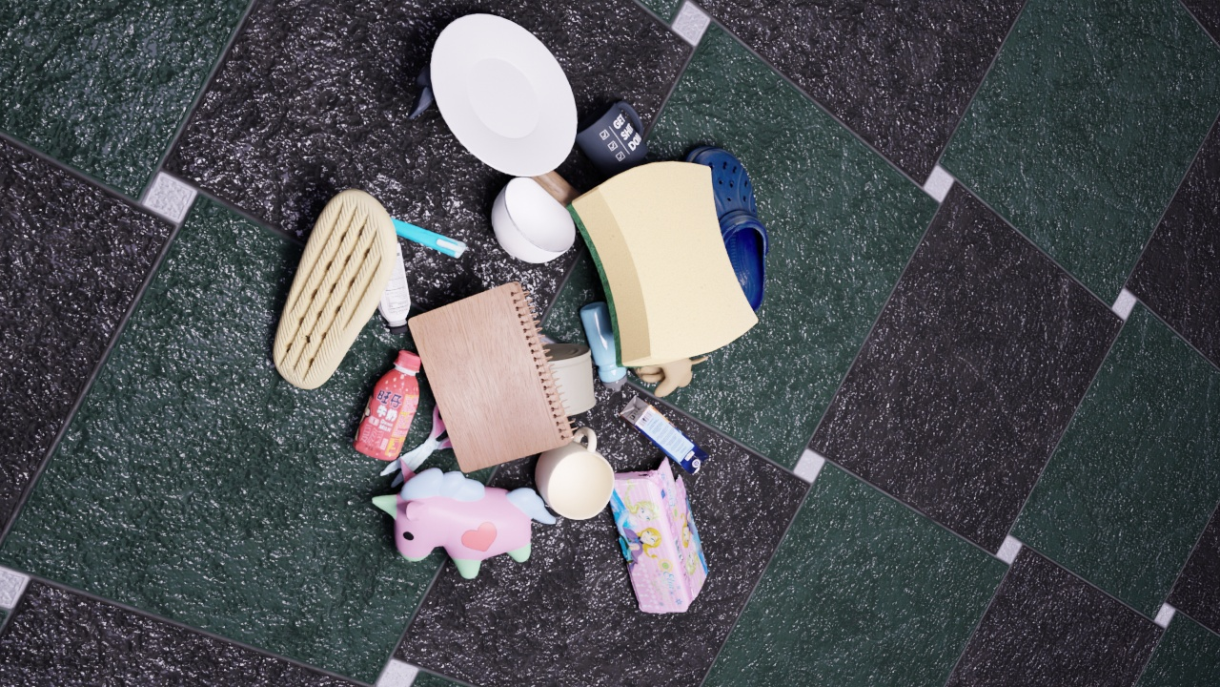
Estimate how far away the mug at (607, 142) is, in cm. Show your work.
Endpoints: (591, 161), (640, 119)
Actual size ~ 8.6 cm
Apparent size = sqrt((640 - 591)**2 + (161 - 119)**2) = 65 px
Focal length ~ 870 px
Distance from the camera = focal length * actual size / apparent size = 870 * 8.6 / 65 = 115.1 cm
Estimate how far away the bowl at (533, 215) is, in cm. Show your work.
Endpoints: (498, 194), (564, 253)
Actual size ~ 11.4 cm
Apparent size = sqrt((564 - 498)**2 + (253 - 194)**2) = 89 px
Distance from the camera = focal length * actual size / apparent size = 870 * 11.4 / 89 = 111.4 cm
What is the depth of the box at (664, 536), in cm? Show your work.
Endpoints: (640, 471), (679, 612)
Actual size ~ 22.1 cm
Apparent size = sqrt((679 - 640)**2 + (612 - 471)**2) = 146 px
Distance from the camera = focal length * actual size / apparent size = 870 * 22.1 / 146 = 131.7 cm
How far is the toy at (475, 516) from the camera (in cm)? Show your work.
Endpoints: (372, 503), (531, 539)
Actual size ~ 21.6 cm
Apparent size = sqrt((531 - 372)**2 + (539 - 503)**2) = 163 px
Distance from the camera = focal length * actual size / apparent size = 870 * 21.6 / 163 = 115.3 cm
